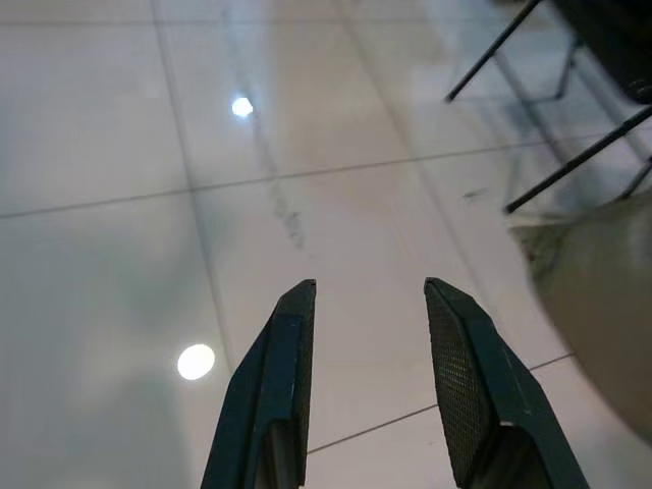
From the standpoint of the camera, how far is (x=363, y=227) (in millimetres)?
914

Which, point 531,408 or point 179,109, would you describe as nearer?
point 531,408

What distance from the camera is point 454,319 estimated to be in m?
0.086

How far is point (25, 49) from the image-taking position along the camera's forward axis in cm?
96.7

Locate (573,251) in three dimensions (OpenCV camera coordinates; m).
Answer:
(0.526, 0.027, 0.880)

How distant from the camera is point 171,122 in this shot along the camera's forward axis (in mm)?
951

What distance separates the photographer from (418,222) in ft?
3.113

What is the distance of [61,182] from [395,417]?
31.26 inches

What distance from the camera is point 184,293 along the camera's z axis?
2.544 feet

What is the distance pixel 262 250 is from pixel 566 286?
2.098ft

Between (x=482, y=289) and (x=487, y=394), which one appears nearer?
(x=487, y=394)

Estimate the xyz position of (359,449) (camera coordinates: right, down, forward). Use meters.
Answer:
(0.053, 0.344, 0.672)

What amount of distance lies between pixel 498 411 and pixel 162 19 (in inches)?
51.30

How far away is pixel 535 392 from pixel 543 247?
100.3 centimetres

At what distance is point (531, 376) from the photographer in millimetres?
75

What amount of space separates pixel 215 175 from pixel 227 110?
19.6 cm

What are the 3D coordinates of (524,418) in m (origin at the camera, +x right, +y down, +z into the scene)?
(0.031, 0.028, 0.065)

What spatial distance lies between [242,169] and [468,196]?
0.547m

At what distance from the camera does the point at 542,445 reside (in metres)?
0.062

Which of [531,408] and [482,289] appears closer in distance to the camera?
[531,408]

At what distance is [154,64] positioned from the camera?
1.026 metres
